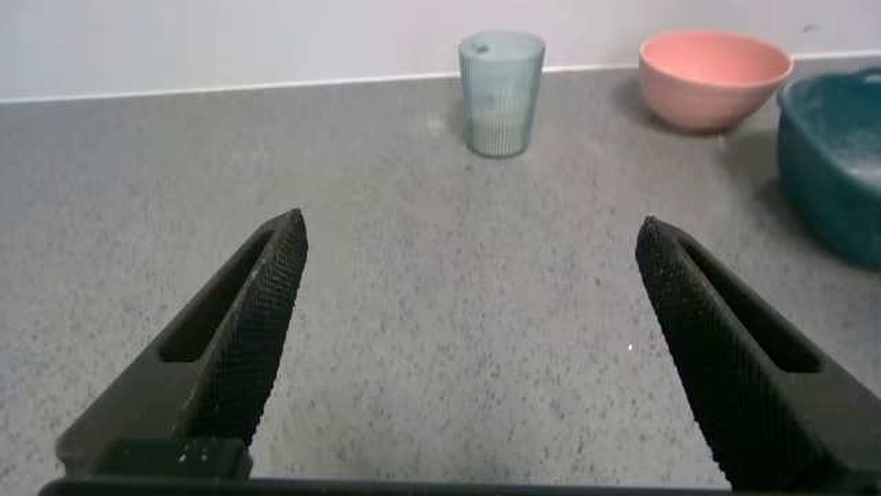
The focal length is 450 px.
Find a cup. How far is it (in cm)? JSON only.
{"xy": [501, 94], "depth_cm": 43.0}
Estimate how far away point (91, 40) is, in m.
0.631
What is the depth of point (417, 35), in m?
0.610
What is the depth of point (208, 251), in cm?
40.5
